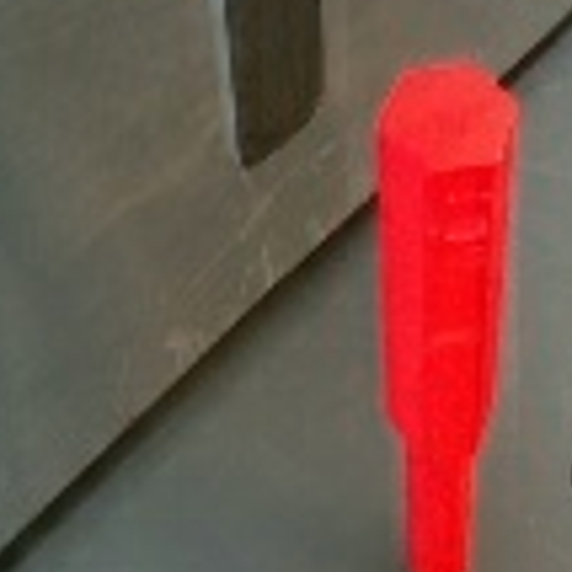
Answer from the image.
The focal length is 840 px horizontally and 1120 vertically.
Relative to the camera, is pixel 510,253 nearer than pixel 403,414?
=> no
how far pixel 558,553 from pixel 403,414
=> The distance is about 0.065m.
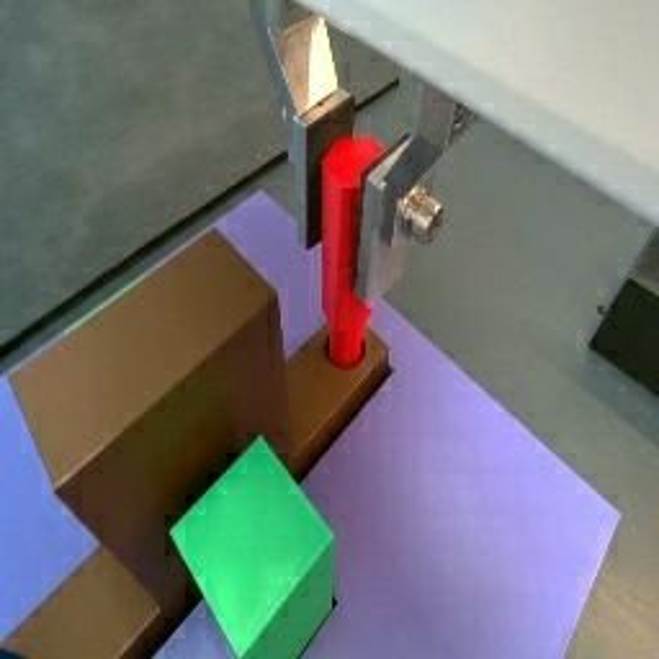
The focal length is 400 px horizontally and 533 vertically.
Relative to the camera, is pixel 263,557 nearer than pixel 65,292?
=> yes
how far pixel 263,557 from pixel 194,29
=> The distance is about 0.337m.
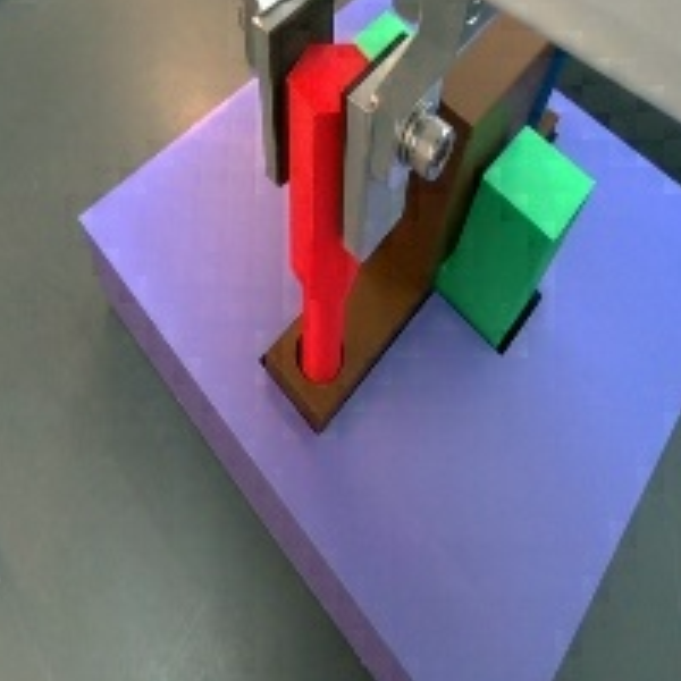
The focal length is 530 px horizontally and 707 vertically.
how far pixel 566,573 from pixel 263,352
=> The distance is about 0.127m.
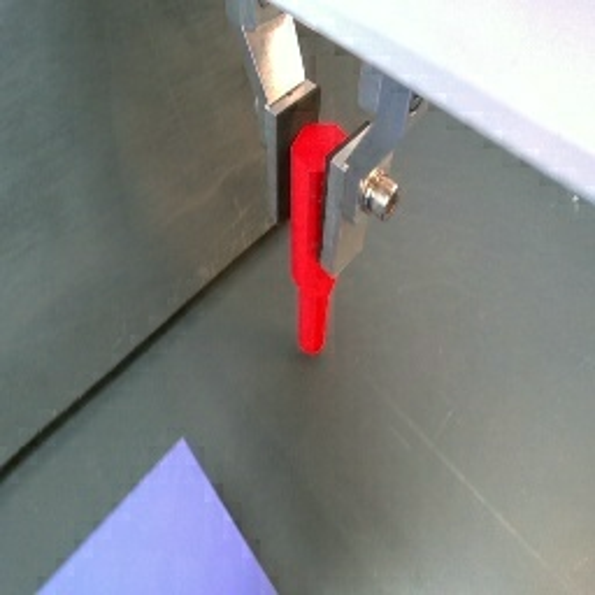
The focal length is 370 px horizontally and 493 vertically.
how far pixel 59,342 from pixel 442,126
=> The distance is about 0.311m.
